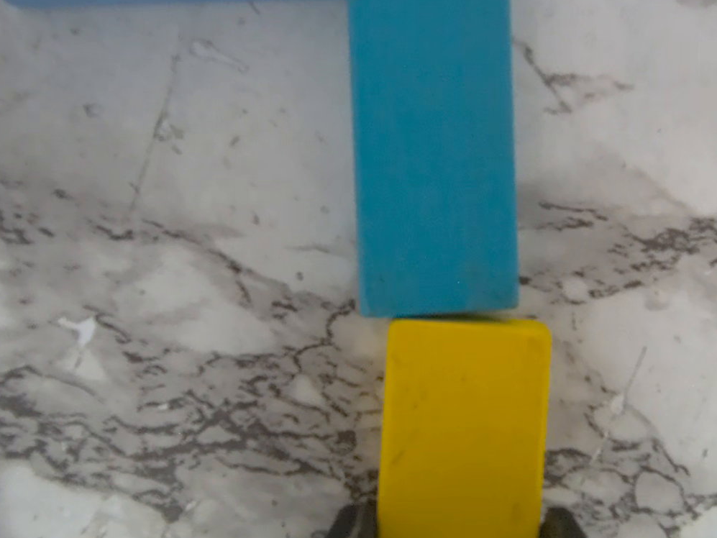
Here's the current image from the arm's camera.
is the camera less than 20 cm away from the surface at (157, 94)

yes

Straight-line distance, the surface at (90, 213) to the surface at (26, 71)?

About 2.7 cm, straight-line.

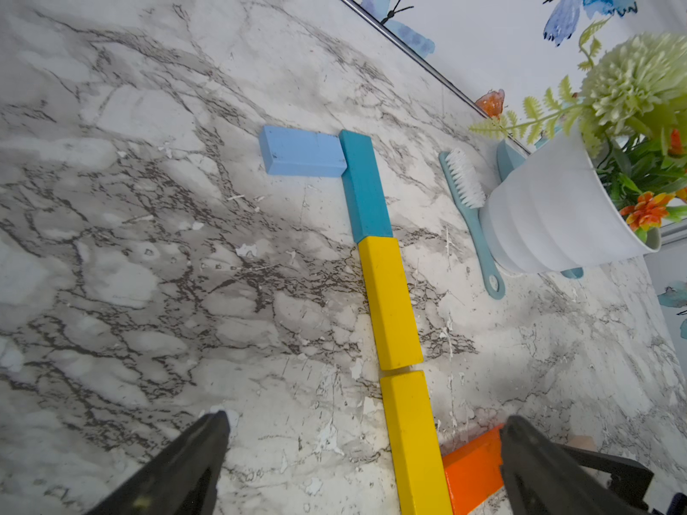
is the camera less than 40 cm away from the surface at (468, 399)

yes

Straight-line distance, the surface at (324, 246) to the surface at (586, 115)?

About 21.5 cm, straight-line.

